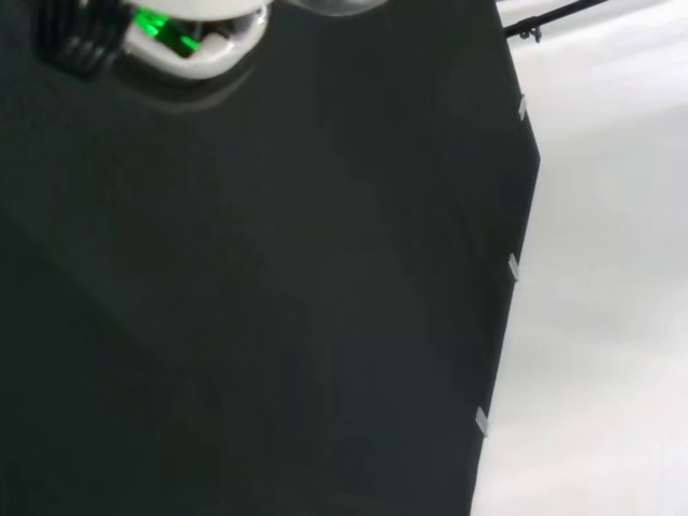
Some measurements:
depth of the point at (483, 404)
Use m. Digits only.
0.83

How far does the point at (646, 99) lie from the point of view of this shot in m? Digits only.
1.11

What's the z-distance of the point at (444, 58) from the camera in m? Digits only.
0.77

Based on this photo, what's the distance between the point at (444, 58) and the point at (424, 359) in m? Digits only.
0.35

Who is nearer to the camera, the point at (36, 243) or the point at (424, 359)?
point at (36, 243)

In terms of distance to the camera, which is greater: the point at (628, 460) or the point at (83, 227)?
point at (628, 460)

